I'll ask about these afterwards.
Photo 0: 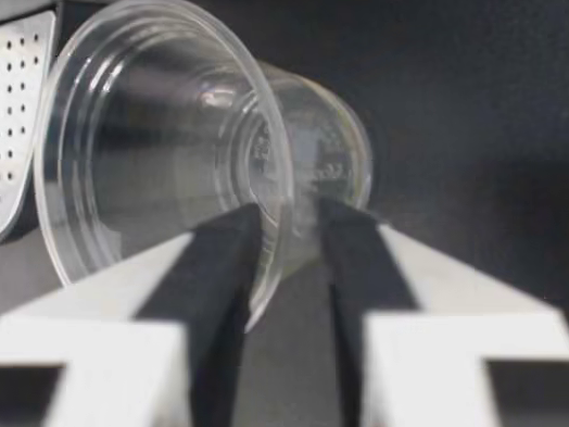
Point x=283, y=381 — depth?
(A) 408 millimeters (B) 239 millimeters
B
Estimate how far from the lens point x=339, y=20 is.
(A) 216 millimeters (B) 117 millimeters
A
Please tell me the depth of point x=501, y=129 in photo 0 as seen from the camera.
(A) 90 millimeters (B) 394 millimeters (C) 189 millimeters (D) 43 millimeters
C
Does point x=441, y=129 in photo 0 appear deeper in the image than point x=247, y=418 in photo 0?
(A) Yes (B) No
B
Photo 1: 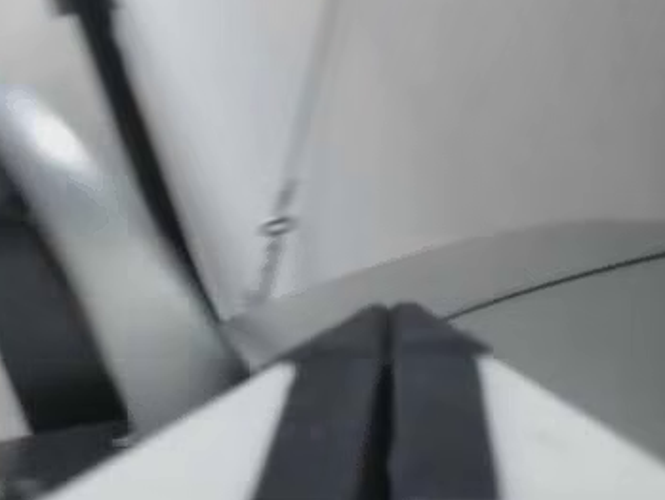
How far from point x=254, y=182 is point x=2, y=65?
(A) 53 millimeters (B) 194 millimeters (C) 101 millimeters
B
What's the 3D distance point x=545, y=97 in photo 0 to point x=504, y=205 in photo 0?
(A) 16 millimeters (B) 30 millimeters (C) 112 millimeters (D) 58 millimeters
B
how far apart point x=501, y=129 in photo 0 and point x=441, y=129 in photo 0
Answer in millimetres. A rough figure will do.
17 millimeters
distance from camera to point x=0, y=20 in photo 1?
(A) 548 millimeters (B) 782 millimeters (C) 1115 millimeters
B
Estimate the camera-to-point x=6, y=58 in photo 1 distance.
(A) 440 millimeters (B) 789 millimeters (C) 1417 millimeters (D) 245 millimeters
B
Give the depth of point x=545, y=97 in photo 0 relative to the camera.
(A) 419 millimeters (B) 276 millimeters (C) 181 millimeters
C
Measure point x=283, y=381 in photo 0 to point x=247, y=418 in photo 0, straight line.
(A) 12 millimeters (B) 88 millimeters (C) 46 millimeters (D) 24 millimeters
D
